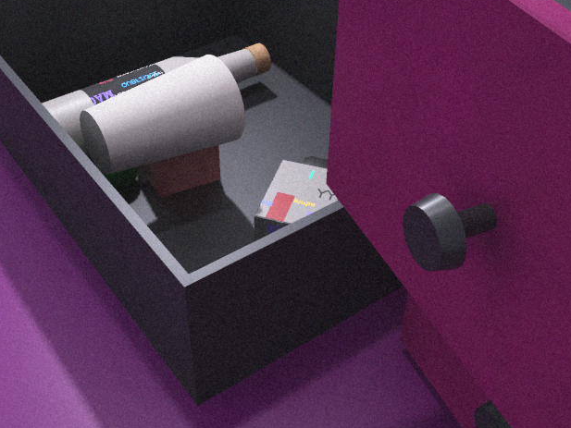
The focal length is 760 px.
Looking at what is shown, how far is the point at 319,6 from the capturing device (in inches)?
28.18

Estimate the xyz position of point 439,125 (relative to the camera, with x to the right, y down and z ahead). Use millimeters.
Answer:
(58, -33, 287)

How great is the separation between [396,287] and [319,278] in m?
0.100

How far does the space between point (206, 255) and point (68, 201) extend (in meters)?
0.116

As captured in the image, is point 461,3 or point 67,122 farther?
point 67,122

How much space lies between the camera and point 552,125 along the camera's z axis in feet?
0.751

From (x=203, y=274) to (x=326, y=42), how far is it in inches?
14.42

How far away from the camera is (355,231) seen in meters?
0.505

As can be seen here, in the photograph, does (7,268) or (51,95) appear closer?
(7,268)

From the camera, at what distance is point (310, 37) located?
748mm

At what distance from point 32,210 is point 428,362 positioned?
35.8cm

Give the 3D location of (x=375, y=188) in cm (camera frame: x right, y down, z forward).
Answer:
(4.1, -1.2, 35.2)

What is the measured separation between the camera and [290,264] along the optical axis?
48.0 cm

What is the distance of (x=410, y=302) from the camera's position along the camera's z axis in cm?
50.8

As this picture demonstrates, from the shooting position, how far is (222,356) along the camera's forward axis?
0.493 metres

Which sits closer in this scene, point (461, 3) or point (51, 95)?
point (461, 3)

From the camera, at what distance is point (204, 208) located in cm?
65.0
